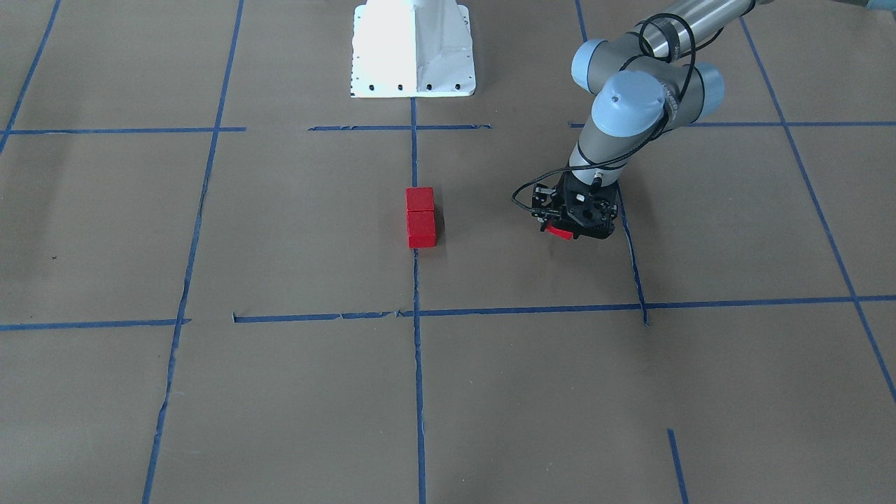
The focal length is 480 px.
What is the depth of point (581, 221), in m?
0.675
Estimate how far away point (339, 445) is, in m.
0.747
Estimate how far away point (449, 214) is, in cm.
91.6
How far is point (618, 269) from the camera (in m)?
0.886
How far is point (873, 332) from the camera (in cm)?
85.3
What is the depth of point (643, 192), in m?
0.960
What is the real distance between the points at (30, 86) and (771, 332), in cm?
151.3
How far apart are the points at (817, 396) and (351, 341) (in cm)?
78.3
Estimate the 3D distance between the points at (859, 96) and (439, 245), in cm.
101.6
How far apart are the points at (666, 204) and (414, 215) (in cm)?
49.3
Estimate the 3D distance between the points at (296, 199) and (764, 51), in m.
1.113
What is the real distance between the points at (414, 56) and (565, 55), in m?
0.357
